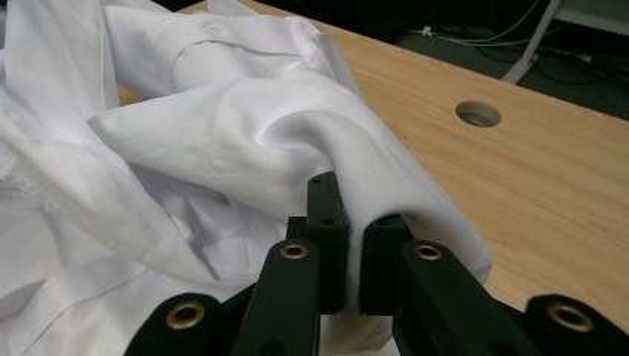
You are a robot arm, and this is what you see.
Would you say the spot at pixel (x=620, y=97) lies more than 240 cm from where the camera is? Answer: no
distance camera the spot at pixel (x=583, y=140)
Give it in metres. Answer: Its depth is about 0.334 m.
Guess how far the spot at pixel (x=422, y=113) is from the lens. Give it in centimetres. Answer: 37.4 cm or so.
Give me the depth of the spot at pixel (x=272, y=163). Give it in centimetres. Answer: Roughly 10.9 cm.
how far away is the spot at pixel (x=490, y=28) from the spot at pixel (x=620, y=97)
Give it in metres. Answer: Looks like 0.684 m.
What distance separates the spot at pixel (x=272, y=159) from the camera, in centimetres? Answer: Looks like 10.9 cm.
